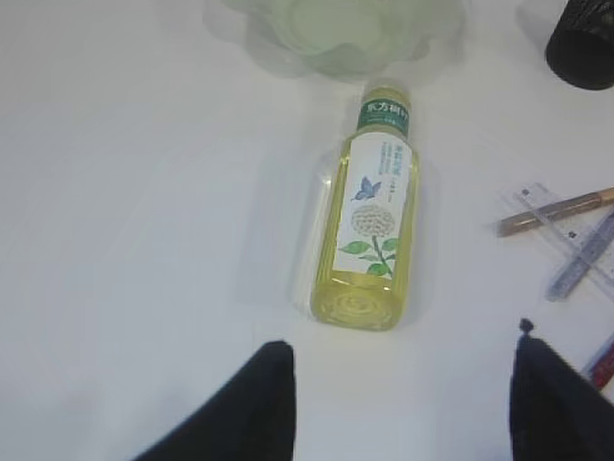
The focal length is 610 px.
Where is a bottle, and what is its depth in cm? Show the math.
Position in the image: (365, 255)
Edge pixels: (330, 197), (415, 214)
Size in the image = sqrt((415 - 330)**2 + (214 - 197)**2) = 87 px
Actual size ~ 5.8 cm
Distance from the camera = focal length * actual size / size in the image = 610 * 5.8 / 87 = 40.7 cm
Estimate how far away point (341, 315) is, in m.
0.399
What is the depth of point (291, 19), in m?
0.572
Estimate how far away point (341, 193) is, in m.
0.408
